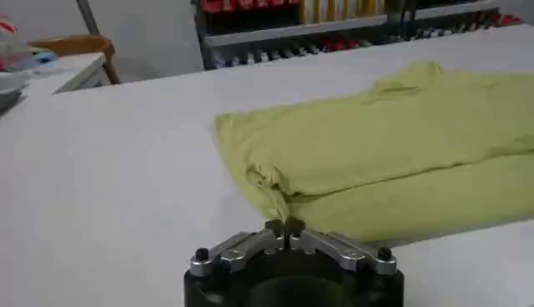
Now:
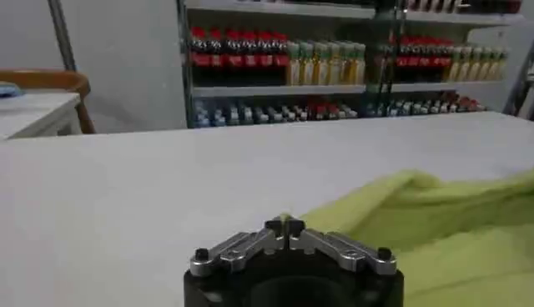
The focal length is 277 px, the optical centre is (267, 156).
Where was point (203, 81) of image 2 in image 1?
[216, 28]
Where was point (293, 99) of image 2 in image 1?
[310, 40]
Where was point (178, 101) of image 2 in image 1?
[198, 54]
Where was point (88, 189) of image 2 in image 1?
[119, 124]
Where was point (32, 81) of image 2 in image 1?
[63, 48]
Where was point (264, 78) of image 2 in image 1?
[277, 19]
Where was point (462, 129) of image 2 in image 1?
[472, 47]
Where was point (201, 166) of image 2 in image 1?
[208, 100]
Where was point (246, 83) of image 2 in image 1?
[259, 27]
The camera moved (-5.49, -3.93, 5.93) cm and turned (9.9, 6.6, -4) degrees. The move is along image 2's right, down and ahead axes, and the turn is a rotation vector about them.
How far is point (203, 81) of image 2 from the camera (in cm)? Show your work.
Same point in image 1: (216, 28)
Lens distortion: small
Without the rotation = (216, 28) rotated by (-9.9, -6.6, 4) degrees = (194, 76)
Parallax in x = 194 - 203 = -9 px, too small to triangulate
Depth ~ 125.7 cm
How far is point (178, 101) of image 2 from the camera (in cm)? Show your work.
Same point in image 1: (198, 54)
Lens distortion: small
Without the rotation = (198, 54) rotated by (-9.9, -6.6, 4) degrees = (173, 98)
Parallax in x = 173 - 178 = -5 px, too small to triangulate
Depth ~ 175.0 cm
